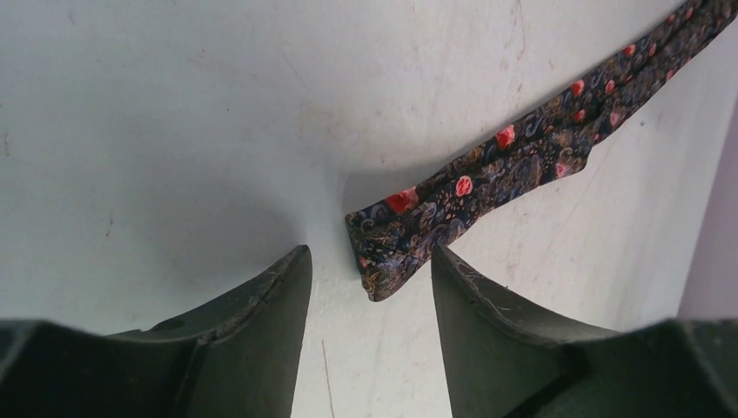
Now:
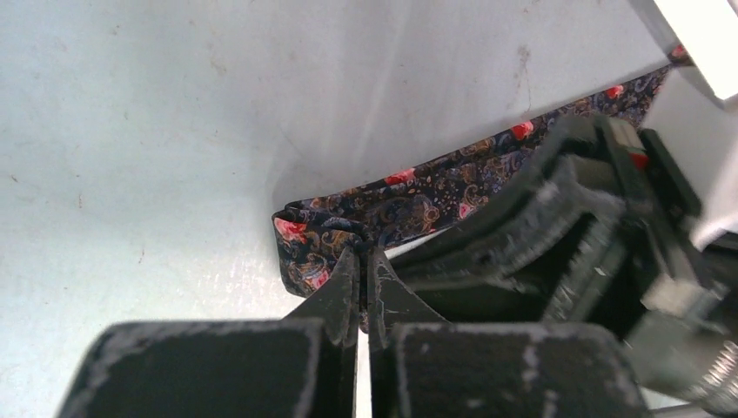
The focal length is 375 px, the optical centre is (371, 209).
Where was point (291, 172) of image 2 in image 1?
[297, 111]
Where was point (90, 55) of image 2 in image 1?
out of view
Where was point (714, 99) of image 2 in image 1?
out of view
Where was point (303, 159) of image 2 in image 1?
[310, 94]
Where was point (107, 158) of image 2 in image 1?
[46, 80]
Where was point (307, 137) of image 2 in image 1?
[313, 65]
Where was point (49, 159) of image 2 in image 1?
out of view
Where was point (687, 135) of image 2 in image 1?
out of view
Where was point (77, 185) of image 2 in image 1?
out of view
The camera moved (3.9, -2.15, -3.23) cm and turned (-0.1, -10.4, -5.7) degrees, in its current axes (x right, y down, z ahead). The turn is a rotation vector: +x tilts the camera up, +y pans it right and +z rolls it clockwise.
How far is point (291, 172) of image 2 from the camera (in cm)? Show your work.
In image 1: (297, 111)
Lens distortion: small
Corrected for the turn = (297, 111) rotated by (0.1, 10.4, 5.7) degrees = (376, 109)
Parallax in x = 376 - 291 = 85 px
Pixels from centre = 376 - 371 = 5 px
Depth = (focal length * move right - pixels from centre * move ahead) / parallax = (375 * 3.9 - 5 * (-3.23)) / 85 = (1462.5 - (-16.15)) / 85 = 1478.65 / 85 = 17.4 cm
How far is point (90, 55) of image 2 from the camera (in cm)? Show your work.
In image 1: out of view, so can't triangulate
Depth by eye ≈ 13.2 cm
